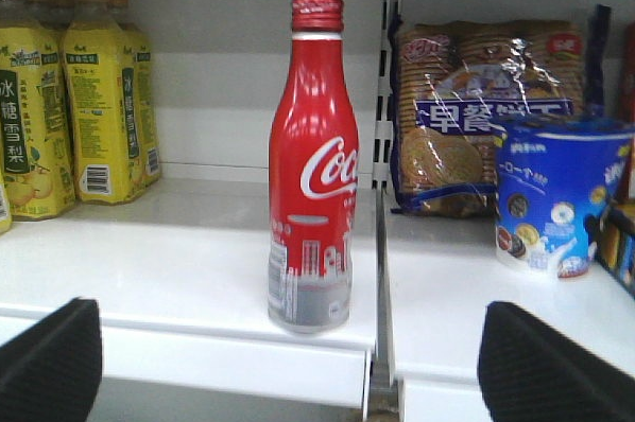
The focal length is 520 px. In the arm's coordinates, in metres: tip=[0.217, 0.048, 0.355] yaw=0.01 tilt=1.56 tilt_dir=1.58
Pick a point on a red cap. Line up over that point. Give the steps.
Red cap: at (318, 12)
Where the gripper would land: below the picture
Gap right in the picture ≈ 0.015 m
Gap up in the picture ≈ 0.181 m
Picture right, in the arm's axes = (cos(yaw), sin(yaw)) = (cos(0.01), sin(0.01)) = (1.000, 0.010)
Picture up, in the arm's axes = (-sin(yaw), cos(yaw)) = (-0.010, 1.000)
Move = gap right × picture right + gap up × picture up = 0.015 × (1.000, 0.010) + 0.181 × (-0.010, 1.000) = (0.013, 0.181) m
Goal = tip + move = (0.217, 0.048) + (0.013, 0.181) = (0.230, 0.229) m
Length of the move = √(0.013² + 0.181²) = 0.181 m
Lined up before the move (within 0.02 m)? 0.181 ≥ 0.02, so no
